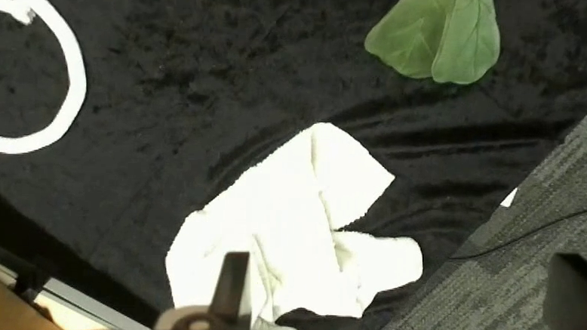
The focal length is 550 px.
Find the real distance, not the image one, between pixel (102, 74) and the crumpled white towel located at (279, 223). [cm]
That's roughly 20.7 centimeters.

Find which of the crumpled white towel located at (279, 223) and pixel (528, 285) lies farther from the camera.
I think pixel (528, 285).

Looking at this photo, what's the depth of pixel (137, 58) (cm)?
Looks like 49.2 centimeters.

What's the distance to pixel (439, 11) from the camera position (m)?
I'd estimate 0.416 meters.

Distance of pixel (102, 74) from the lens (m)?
Maybe 0.500 meters.

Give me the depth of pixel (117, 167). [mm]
Approximately 521 millimeters.

